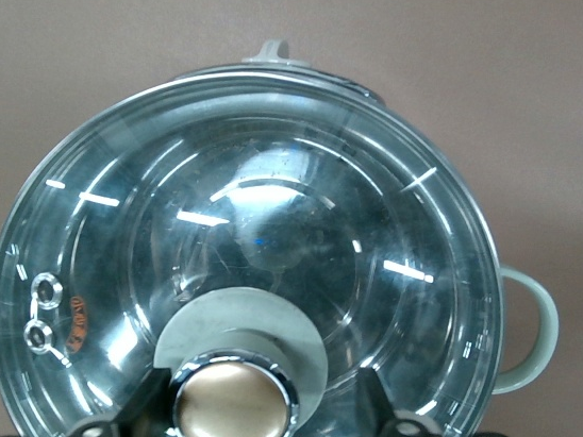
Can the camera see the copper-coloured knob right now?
Yes
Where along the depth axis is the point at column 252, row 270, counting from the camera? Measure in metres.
Roughly 0.203 m
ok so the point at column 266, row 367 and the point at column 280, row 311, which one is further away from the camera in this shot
The point at column 280, row 311
